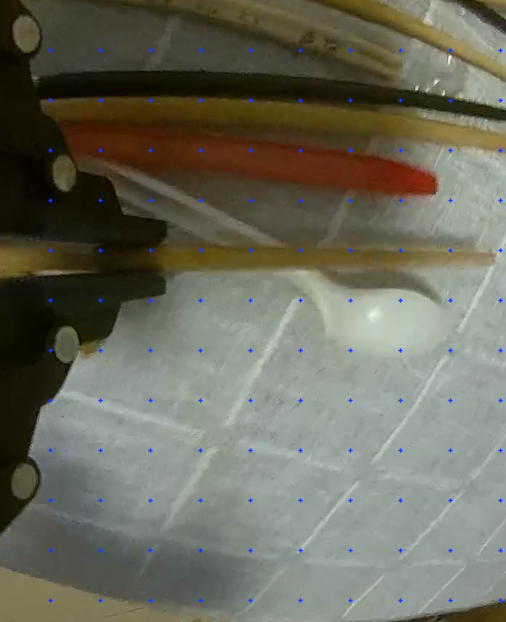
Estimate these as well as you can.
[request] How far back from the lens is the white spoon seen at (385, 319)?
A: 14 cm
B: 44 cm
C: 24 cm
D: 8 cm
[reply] A
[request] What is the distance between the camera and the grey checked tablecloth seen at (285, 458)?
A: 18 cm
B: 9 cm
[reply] A
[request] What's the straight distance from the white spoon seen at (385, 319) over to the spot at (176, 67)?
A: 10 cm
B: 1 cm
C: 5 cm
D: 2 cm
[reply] A
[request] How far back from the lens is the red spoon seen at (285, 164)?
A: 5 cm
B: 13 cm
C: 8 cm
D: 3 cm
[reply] B
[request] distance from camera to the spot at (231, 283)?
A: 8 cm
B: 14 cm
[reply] B
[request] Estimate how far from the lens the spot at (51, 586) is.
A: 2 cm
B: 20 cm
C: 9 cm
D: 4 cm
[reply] B
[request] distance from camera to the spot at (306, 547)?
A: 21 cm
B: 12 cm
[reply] A
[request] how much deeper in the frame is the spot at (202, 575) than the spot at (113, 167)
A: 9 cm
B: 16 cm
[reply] A
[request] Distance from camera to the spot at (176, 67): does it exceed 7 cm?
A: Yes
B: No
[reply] A
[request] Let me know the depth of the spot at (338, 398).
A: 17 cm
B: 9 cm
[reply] A
